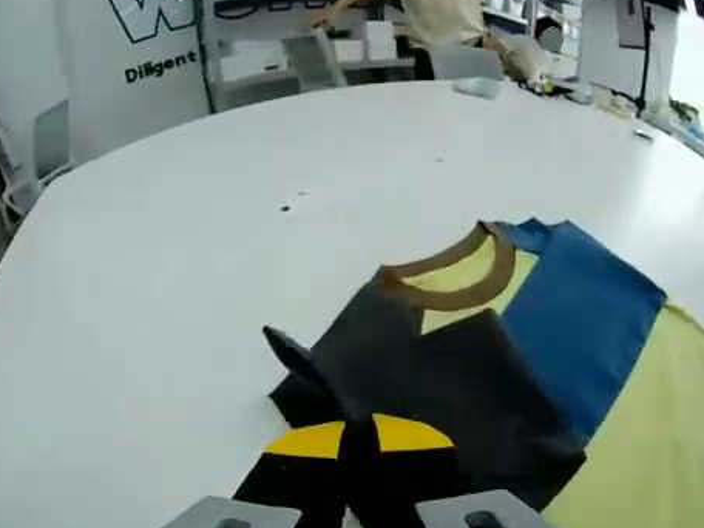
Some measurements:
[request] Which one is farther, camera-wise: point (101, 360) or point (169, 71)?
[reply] point (169, 71)
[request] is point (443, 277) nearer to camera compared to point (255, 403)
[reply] no
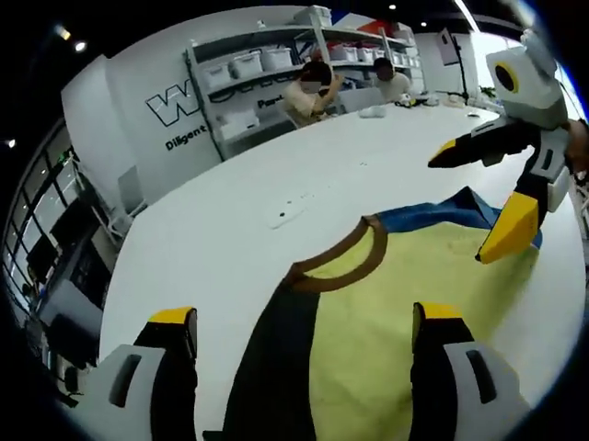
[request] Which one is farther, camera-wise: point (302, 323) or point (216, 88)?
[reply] point (216, 88)
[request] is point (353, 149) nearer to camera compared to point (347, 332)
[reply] no
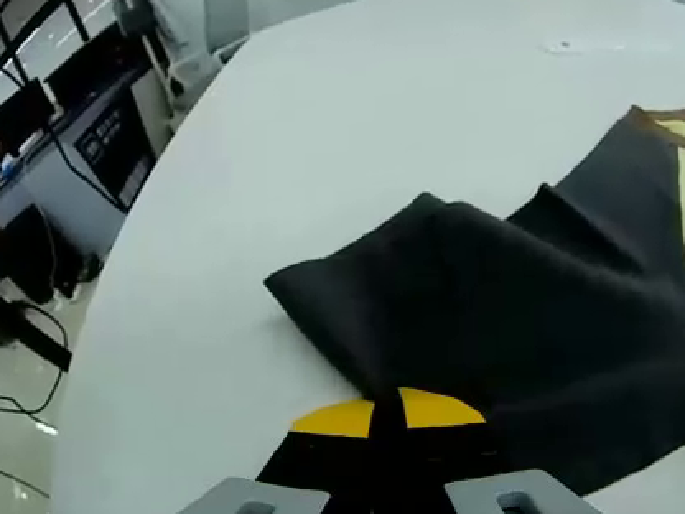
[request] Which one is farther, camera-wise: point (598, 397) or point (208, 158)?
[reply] point (208, 158)
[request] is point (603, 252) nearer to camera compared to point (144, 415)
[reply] yes
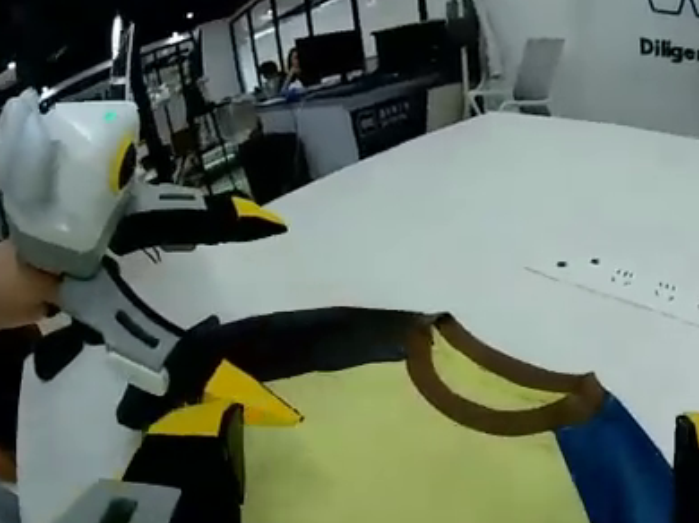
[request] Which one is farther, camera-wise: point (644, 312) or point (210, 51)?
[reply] point (210, 51)
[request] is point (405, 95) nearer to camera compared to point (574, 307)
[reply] no
